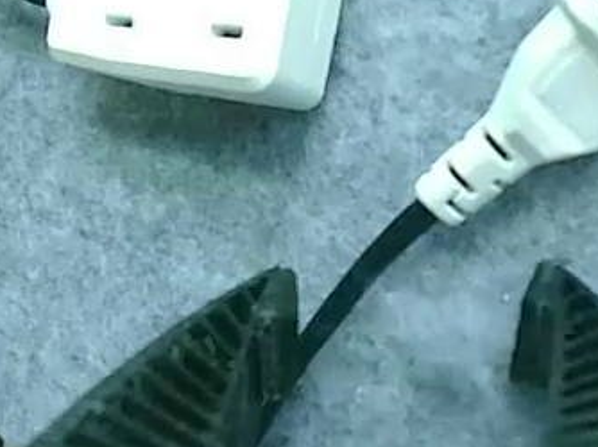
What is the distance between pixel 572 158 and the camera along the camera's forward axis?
11.9cm

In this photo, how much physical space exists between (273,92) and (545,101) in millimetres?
42

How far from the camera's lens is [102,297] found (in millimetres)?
162

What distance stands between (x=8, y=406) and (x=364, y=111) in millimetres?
97

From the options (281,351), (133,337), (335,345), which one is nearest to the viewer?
(281,351)

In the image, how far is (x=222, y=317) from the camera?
0.114 metres

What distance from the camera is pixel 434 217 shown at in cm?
12.5

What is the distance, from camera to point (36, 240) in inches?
6.71

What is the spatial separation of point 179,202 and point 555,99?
0.074 metres

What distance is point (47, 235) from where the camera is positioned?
169 mm

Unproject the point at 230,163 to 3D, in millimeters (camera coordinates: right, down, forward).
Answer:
(-13, -11, 149)

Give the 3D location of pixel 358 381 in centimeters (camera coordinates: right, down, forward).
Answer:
(1.0, 2.6, 13.6)

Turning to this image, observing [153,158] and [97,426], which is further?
[153,158]

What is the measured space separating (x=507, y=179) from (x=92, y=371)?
0.297 feet

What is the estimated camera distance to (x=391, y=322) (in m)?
0.133

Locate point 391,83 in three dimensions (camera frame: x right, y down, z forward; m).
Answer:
(0.015, -0.024, 0.134)

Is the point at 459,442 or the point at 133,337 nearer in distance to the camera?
the point at 459,442

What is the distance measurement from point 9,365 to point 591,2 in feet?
0.438

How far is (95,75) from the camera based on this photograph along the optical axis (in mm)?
164

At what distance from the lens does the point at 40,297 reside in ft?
0.557

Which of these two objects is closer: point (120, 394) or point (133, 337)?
point (120, 394)

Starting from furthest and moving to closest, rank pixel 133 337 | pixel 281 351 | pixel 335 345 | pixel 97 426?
pixel 133 337
pixel 335 345
pixel 281 351
pixel 97 426

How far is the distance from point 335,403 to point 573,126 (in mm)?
61
